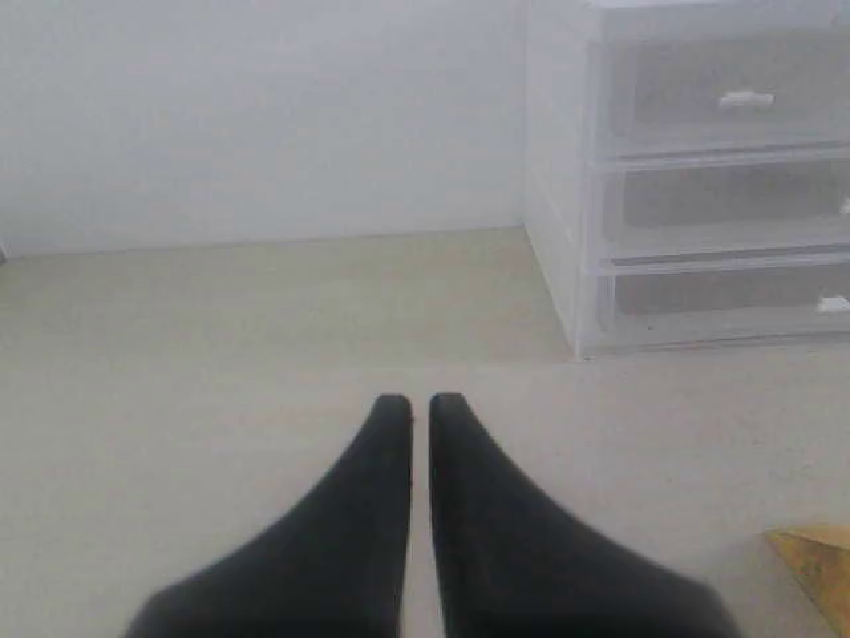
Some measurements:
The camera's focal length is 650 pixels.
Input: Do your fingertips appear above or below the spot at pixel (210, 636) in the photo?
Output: In the photo, the fingertips are above the spot at pixel (210, 636).
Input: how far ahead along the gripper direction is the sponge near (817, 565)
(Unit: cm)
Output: For the fingertips to be even with the sponge near (817, 565), the arm must advance 14.2cm.
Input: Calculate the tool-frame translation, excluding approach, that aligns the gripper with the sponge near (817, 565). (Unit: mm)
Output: To center the sponge near (817, 565) on the tool axis, the gripper moves 183mm right and 157mm down.
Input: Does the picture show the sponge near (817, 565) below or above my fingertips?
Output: The sponge near (817, 565) appears below the fingertips in the picture.
